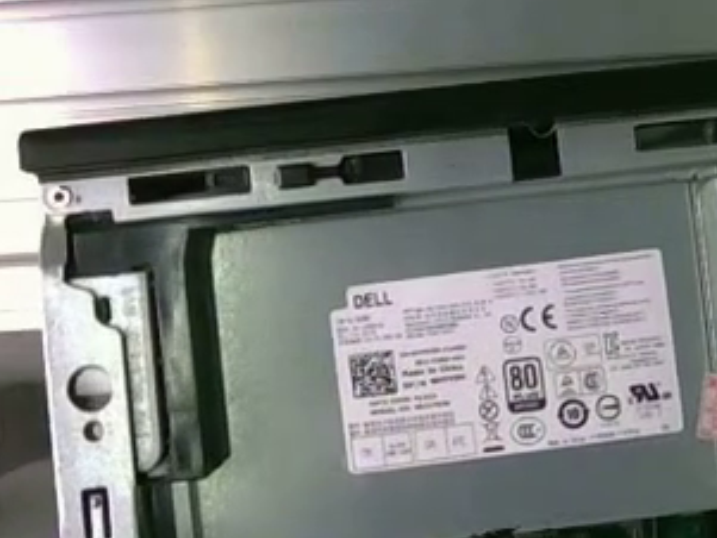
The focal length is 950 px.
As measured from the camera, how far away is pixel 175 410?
210mm

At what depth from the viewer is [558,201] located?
0.212 meters

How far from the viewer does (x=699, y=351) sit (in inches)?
8.29

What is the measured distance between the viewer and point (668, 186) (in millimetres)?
210

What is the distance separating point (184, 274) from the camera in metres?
0.212

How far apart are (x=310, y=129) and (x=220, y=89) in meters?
0.182

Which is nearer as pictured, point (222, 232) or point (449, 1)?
point (222, 232)

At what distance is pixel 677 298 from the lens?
0.211m

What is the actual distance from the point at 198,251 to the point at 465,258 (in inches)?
2.36

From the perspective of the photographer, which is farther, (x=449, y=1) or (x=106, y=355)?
(x=449, y=1)

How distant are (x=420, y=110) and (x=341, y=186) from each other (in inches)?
0.94

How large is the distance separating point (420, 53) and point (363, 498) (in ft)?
0.682

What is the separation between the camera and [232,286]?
0.714ft

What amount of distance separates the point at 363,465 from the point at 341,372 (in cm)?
2.2

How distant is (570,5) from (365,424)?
0.726 feet

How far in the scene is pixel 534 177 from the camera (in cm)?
20.5

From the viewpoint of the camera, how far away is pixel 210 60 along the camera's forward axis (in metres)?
0.377

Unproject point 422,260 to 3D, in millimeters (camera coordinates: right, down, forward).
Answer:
(15, -2, 214)

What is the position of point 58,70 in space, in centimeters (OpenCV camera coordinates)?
(-11.8, -7.9, 38.2)

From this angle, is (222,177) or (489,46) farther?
(489,46)

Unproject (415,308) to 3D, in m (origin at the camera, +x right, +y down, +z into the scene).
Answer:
(0.013, 0.009, 0.215)
